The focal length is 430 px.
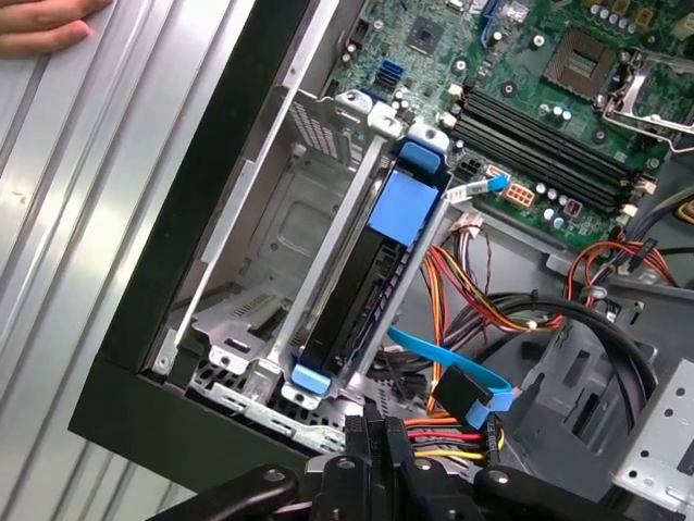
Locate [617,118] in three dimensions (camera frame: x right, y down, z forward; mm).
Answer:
(197, -104, 312)

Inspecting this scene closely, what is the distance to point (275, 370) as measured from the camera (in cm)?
19.0

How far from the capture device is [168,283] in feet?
0.56

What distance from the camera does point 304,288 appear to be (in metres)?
0.19

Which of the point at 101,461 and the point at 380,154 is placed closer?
the point at 380,154

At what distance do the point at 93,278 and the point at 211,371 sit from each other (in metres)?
0.22

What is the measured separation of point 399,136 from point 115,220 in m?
0.27

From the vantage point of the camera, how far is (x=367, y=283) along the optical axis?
0.19 m

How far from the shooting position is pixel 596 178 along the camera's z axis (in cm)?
31.3

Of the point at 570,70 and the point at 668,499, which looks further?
the point at 570,70

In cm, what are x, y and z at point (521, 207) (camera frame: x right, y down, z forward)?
(12.9, -3.9, 31.6)

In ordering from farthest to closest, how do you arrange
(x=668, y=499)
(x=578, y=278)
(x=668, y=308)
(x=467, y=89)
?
1. (x=578, y=278)
2. (x=467, y=89)
3. (x=668, y=308)
4. (x=668, y=499)

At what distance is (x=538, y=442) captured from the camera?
30.2cm

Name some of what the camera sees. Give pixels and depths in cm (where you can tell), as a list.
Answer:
- disk (363, 287): 18.8 cm
- blue flat cable (434, 352)

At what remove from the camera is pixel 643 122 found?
301 mm

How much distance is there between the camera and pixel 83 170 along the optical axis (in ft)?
1.12

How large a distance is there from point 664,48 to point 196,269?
35.4cm

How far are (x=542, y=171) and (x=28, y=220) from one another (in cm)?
40.3
